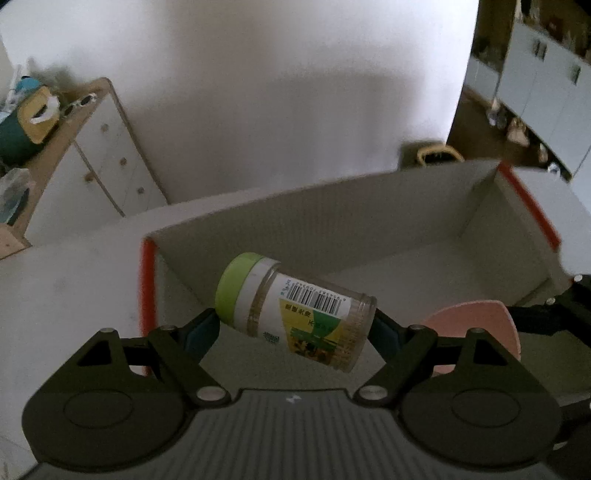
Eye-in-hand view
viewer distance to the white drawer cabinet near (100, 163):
22 in
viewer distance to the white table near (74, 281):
10 in
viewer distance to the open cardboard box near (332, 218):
7 in
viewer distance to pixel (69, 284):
10 in
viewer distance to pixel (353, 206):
7 in
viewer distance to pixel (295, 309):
4 in
